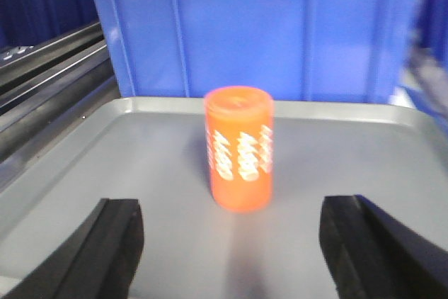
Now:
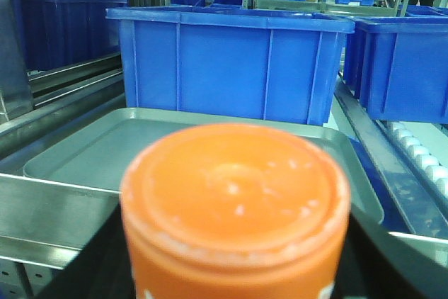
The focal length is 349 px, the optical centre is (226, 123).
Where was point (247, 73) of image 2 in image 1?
[279, 36]
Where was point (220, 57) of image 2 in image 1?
[238, 16]
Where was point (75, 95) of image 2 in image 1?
[56, 84]
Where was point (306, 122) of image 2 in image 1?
[368, 99]
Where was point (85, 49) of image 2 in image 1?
[74, 15]
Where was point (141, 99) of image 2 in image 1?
[138, 84]
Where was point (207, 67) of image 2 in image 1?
[220, 34]
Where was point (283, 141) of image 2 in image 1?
moved
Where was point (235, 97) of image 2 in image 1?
[264, 71]
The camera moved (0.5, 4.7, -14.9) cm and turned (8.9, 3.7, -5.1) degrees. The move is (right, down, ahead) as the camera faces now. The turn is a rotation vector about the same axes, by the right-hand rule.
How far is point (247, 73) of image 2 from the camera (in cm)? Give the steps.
Same point in image 1: (279, 36)
Lens distortion: small
Corrected for the turn = (279, 36) rotated by (-8.9, -3.7, 5.1) degrees = (260, 96)
Shift in y = 96 - 73 = 23 px
Pixels from centre = 96 - 123 = -27 px
Depth = (focal length × move down - pixels from centre × move ahead) / shift = (349 × 4.7 - (-27) × (-14.9)) / 23 = (1640.3 - 402.3) / 23 = 1238 / 23 = 53.8 cm
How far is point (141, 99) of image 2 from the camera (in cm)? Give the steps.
Same point in image 1: (138, 84)
Lens distortion: small
Corrected for the turn = (138, 84) rotated by (-8.9, -3.7, 5.1) degrees = (116, 129)
Shift in y = 129 - 99 = 30 px
Pixels from centre = 129 - 123 = 6 px
Depth = (focal length × move down - pixels from centre × move ahead) / shift = (349 × 4.7 - 6 × (-14.9)) / 30 = (1640.3 - (-89.4)) / 30 = 1729.7 / 30 = 57.7 cm
